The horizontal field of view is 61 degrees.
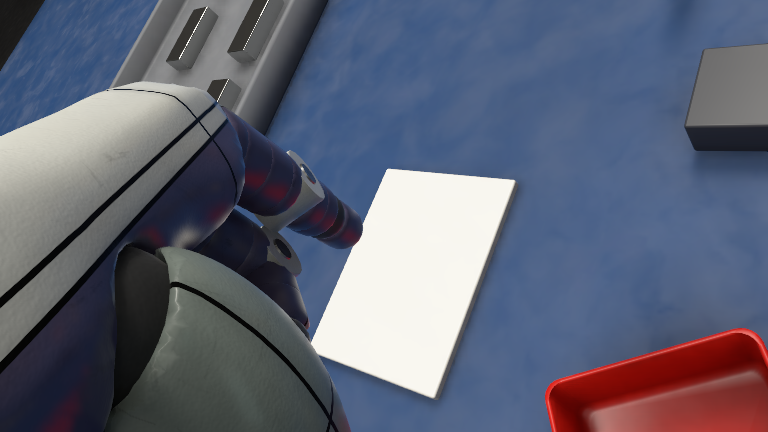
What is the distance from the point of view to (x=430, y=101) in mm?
591

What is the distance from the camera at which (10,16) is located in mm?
5424

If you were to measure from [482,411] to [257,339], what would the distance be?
0.366 metres

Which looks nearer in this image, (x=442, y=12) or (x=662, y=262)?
(x=662, y=262)

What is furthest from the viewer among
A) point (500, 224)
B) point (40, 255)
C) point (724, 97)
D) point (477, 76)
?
point (477, 76)

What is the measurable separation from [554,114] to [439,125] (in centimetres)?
10.7

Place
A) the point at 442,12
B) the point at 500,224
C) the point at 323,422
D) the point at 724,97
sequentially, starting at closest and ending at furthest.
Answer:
the point at 323,422, the point at 724,97, the point at 500,224, the point at 442,12

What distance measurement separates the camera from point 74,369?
65 mm

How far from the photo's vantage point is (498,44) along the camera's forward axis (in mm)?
575

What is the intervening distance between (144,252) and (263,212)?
7.5 centimetres

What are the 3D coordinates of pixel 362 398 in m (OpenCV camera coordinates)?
(-0.016, 0.135, 0.483)

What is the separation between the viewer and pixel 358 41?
701mm

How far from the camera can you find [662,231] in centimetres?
41.1

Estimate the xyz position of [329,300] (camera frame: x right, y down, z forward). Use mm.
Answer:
(-46, 71, 549)

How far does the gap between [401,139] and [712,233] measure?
280 mm

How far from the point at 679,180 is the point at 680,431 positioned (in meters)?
0.158

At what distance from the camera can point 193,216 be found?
10.3 cm

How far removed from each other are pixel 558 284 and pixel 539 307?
0.065ft

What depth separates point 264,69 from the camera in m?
0.709

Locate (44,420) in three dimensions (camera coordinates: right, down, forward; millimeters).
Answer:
(-32, 19, 61)

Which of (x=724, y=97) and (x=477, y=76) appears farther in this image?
(x=477, y=76)

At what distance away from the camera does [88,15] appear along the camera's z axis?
127.8 centimetres

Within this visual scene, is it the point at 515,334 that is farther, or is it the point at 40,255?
the point at 515,334
